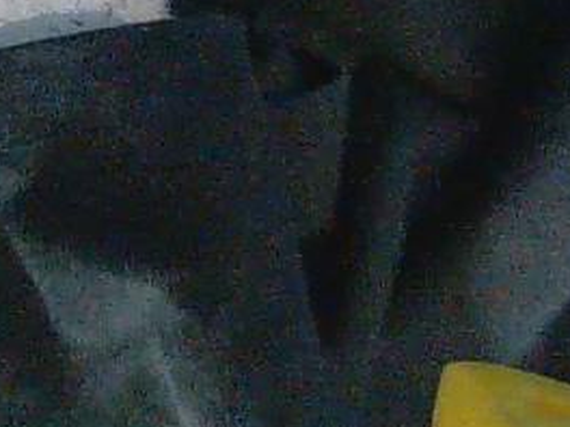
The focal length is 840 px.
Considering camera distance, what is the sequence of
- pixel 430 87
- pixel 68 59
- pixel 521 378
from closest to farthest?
pixel 521 378 < pixel 68 59 < pixel 430 87

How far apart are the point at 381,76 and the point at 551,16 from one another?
3.2 cm

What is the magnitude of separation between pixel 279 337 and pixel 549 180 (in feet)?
0.194

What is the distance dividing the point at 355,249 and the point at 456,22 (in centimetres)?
4.4

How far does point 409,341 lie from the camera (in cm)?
16.8

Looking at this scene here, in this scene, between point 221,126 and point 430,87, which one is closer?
point 221,126

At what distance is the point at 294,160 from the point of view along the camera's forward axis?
0.474ft

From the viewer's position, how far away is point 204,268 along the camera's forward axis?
0.416 ft

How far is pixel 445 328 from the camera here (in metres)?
0.166

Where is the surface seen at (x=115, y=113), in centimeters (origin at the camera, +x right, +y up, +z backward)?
(-2.6, 1.5, -12.5)

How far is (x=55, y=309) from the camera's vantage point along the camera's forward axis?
0.135 meters

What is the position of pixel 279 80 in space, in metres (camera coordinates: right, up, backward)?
(-0.001, 0.022, -0.141)

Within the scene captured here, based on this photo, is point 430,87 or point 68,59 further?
point 430,87

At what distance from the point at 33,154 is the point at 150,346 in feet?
0.114

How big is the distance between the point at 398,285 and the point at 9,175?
2.98 inches

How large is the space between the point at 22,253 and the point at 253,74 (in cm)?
4.6

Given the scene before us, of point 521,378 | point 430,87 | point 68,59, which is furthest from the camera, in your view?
point 430,87

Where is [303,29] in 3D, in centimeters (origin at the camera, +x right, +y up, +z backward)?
(0.3, 3.2, -14.5)

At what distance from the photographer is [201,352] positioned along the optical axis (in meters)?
0.128

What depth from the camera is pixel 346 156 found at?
0.153 m

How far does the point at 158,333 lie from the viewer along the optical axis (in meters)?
0.130

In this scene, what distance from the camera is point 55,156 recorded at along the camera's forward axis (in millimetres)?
126

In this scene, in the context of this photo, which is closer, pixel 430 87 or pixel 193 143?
pixel 193 143
